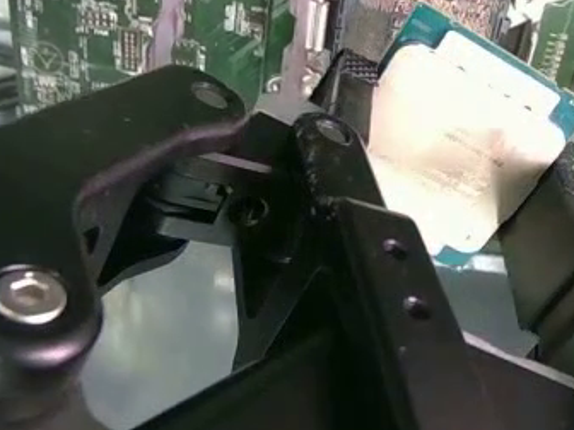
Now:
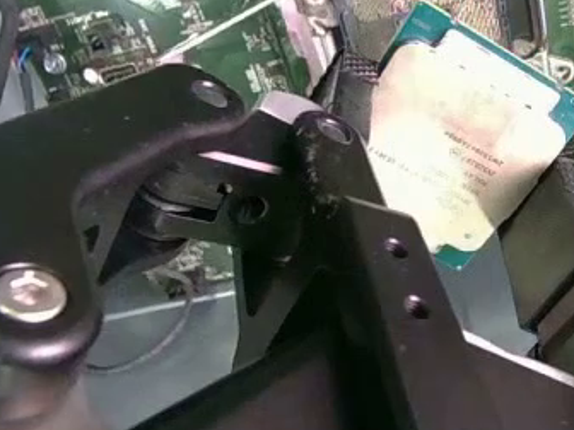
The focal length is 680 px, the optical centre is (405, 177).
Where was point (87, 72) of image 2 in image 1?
out of view
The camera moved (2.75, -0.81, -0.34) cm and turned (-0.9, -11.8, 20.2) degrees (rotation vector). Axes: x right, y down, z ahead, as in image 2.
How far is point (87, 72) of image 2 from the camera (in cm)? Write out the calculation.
Match in image 1: out of view, so can't triangulate
Depth ≈ 24.5 cm
